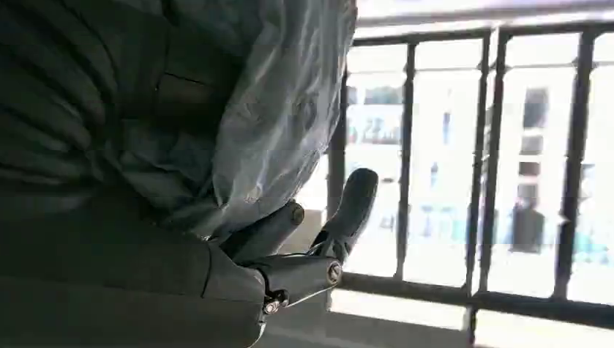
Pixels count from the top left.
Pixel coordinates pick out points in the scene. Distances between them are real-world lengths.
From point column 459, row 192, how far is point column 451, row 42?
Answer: 1.16 meters
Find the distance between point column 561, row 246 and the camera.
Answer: 2.28 meters
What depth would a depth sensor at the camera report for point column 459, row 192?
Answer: 2.50 meters
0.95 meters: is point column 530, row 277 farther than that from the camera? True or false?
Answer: true
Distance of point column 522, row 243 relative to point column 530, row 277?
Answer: 0.26 meters
